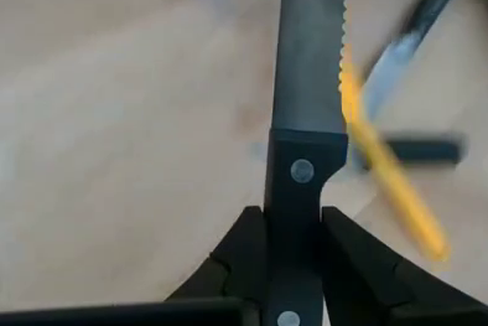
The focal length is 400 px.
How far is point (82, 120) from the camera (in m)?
0.22
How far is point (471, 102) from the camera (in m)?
0.36
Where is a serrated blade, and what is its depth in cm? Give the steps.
Pixel: (306, 108)
Opposite edges: (280, 27), (342, 29)
Apparent size = sqrt((342 - 280)^2 + (29 - 27)^2) = 62 px
True size ≈ 1.5 cm
Depth = focal length * true size / apparent size = 400 * 1.5 / 62 = 9.7 cm
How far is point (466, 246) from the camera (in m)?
0.33
